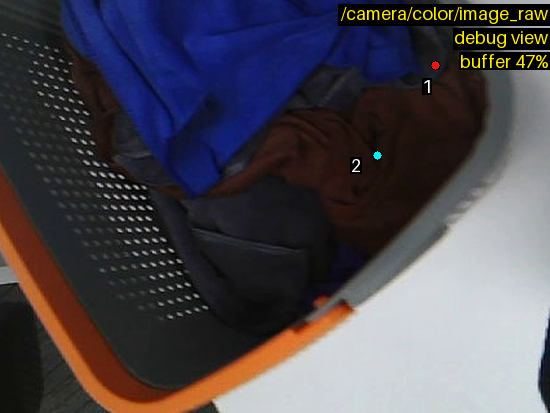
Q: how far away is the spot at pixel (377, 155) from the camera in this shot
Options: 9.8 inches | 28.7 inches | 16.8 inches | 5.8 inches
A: 16.8 inches
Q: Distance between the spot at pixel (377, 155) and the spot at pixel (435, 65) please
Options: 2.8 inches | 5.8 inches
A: 2.8 inches
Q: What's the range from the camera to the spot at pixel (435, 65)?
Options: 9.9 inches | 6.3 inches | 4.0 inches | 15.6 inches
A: 15.6 inches
